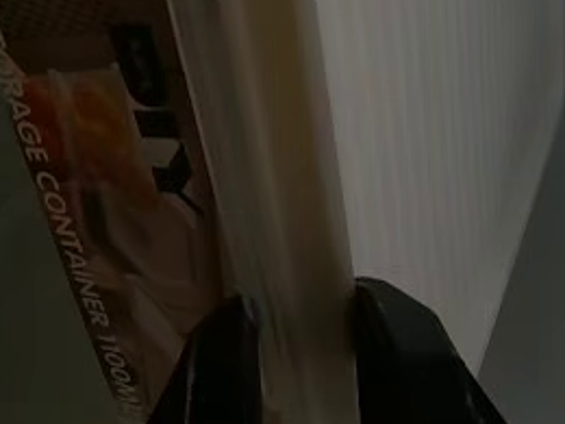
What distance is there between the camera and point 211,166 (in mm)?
106

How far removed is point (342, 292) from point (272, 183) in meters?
0.018

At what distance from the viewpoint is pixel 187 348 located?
0.094 meters

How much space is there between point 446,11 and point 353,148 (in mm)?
48

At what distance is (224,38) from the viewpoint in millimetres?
97

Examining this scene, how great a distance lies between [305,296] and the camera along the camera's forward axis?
4.40 inches

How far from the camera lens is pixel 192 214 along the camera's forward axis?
11.6 cm

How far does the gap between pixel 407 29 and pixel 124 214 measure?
0.051 m

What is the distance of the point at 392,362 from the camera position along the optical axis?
0.089 metres

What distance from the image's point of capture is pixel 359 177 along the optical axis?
0.123 m

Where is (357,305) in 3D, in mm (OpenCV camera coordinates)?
(9, 11, 109)

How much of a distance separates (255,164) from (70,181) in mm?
34

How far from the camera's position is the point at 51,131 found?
122mm

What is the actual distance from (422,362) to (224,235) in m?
0.035

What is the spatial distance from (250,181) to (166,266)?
0.082ft

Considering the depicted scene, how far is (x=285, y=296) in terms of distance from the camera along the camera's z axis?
112 mm

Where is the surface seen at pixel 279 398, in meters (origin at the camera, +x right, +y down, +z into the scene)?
(-0.001, 0.025, 0.121)

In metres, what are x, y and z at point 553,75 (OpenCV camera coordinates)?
(0.077, -0.039, 0.256)
